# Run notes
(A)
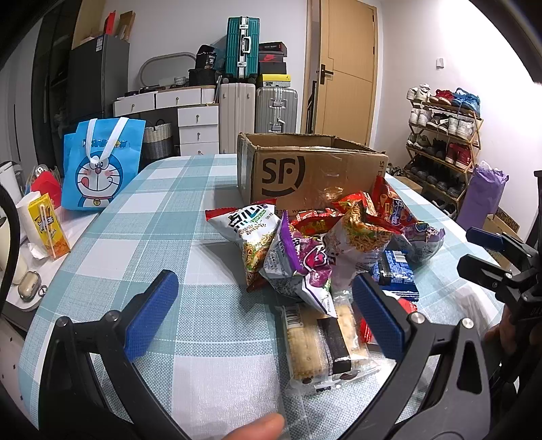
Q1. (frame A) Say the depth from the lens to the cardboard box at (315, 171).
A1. 10.7 inches

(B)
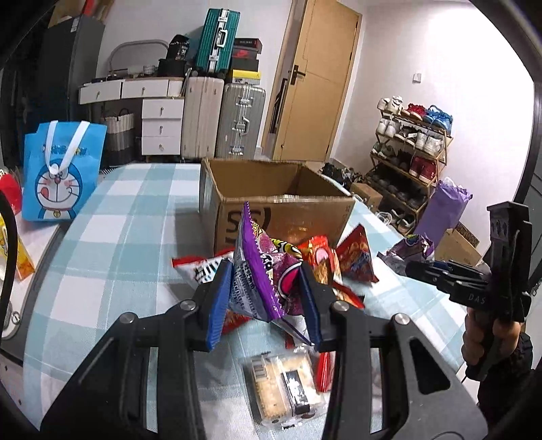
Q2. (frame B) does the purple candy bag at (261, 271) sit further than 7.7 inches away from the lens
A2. No

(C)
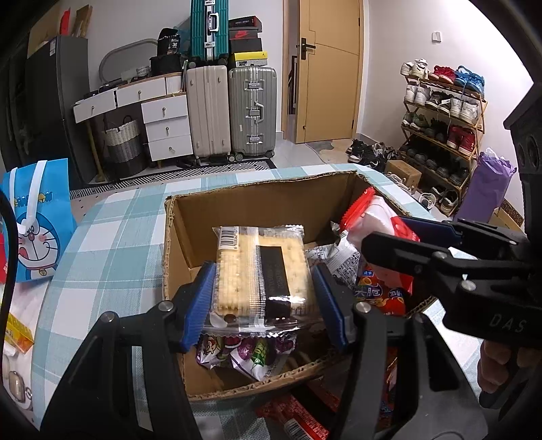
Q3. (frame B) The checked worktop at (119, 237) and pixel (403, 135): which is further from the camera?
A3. Pixel (403, 135)

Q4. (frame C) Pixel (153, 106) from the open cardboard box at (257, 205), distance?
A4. 62.6 inches

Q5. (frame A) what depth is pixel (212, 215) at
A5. 9.9 inches

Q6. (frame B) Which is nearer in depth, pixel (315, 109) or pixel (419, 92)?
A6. Pixel (419, 92)

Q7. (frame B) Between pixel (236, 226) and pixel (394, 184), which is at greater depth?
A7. Pixel (394, 184)

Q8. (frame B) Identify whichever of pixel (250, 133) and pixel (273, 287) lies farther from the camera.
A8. Pixel (250, 133)

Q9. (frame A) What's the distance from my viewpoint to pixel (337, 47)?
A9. 66.3 inches

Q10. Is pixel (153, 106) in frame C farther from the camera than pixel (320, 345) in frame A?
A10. Yes

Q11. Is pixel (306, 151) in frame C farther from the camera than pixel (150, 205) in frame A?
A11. Yes

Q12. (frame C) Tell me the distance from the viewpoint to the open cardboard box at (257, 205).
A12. 8.7 inches

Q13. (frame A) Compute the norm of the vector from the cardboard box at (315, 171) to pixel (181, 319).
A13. 9.4 inches

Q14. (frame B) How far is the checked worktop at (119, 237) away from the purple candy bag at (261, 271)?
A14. 12.2 inches

